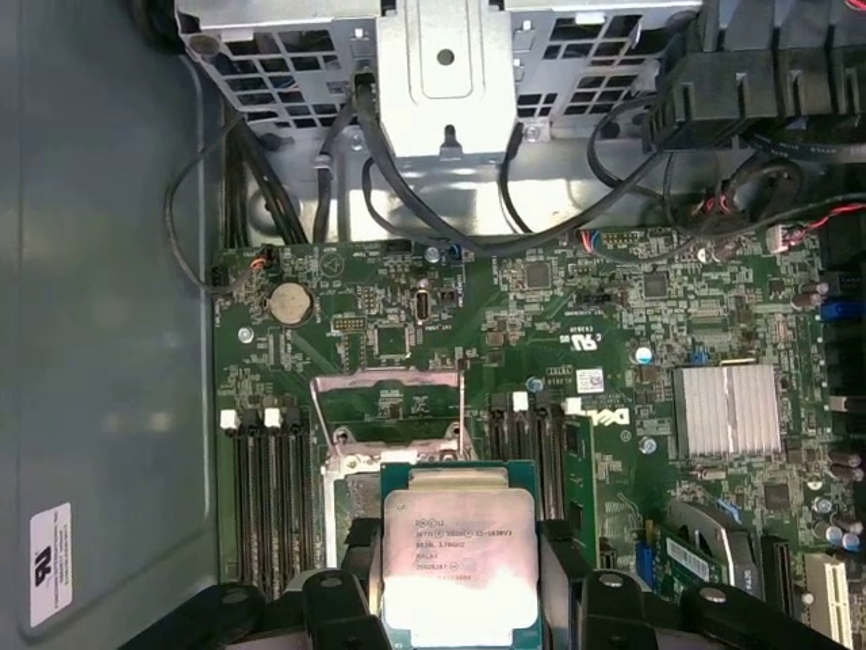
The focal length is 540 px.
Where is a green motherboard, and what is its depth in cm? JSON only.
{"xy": [551, 348], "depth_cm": 26.4}
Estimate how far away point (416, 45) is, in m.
0.19
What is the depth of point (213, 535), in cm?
25.7
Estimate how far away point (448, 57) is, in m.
0.19
